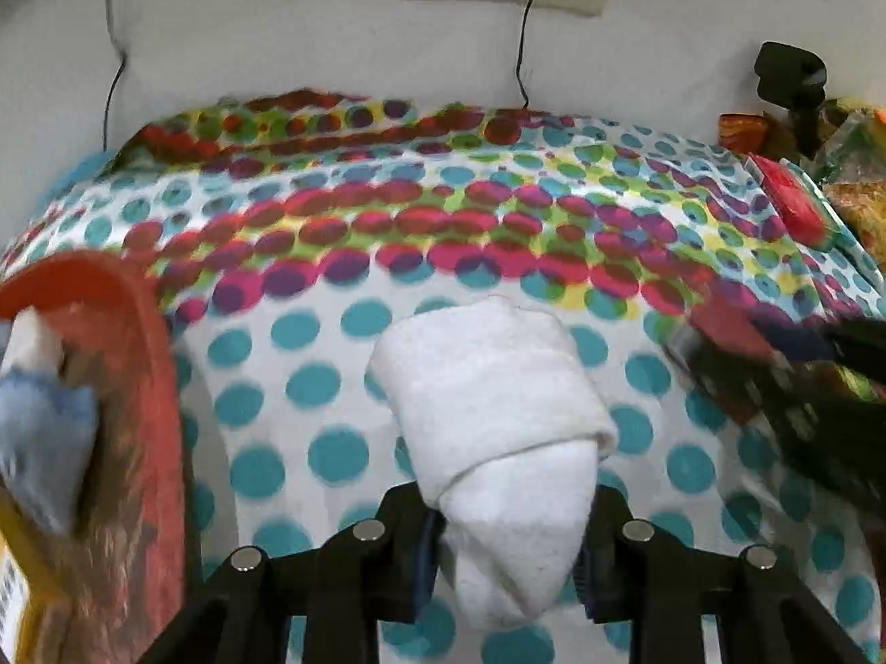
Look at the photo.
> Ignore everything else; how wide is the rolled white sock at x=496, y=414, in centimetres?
4.4cm
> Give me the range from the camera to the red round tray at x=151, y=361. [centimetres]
11.1cm
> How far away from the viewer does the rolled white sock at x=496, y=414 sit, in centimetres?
8.2cm
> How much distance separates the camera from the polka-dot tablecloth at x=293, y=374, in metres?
0.161m
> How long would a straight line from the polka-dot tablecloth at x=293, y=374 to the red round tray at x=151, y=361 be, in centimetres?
6.4cm
